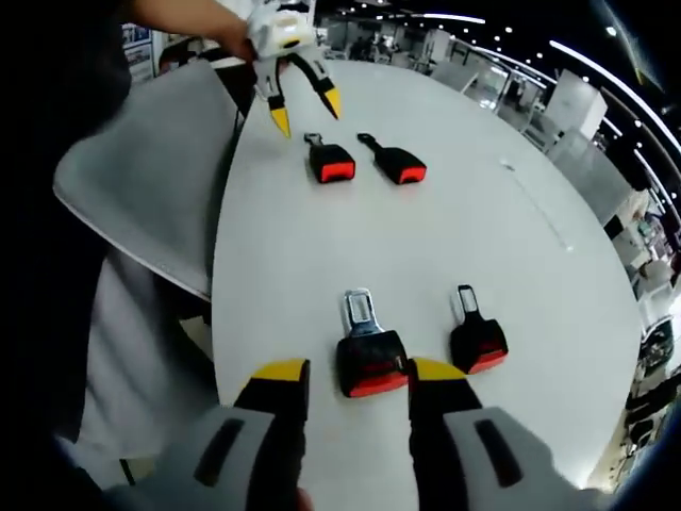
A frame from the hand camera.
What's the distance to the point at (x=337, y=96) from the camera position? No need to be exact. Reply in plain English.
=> The point at (x=337, y=96) sits about 26 cm away.
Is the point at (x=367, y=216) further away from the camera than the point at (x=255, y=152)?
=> nope
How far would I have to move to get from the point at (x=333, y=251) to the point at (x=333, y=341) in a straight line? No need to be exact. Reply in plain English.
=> Roughly 9 cm in a straight line.
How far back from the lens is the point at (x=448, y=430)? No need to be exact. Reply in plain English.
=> Roughly 5 cm from the viewpoint.
